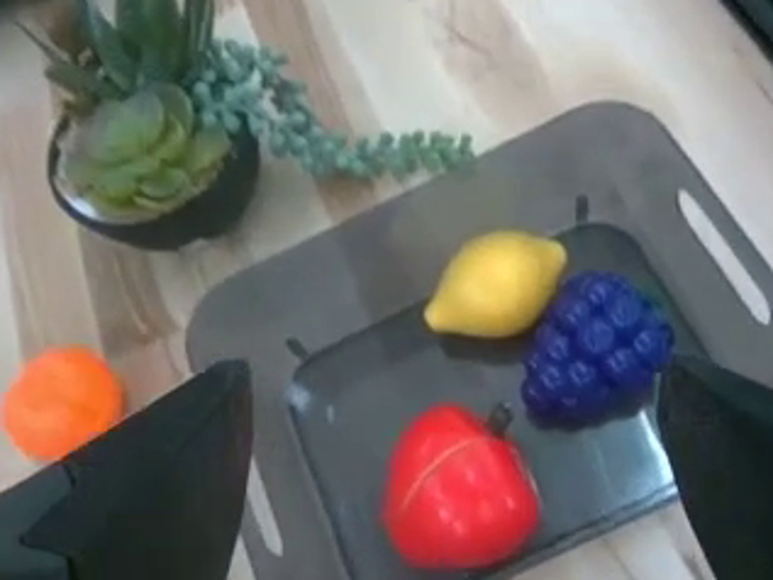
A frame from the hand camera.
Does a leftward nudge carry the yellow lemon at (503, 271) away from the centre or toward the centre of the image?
toward the centre
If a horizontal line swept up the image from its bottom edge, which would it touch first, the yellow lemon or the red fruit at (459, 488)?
the red fruit
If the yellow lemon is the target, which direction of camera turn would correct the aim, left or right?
right
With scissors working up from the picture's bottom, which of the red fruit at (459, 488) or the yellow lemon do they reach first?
the red fruit
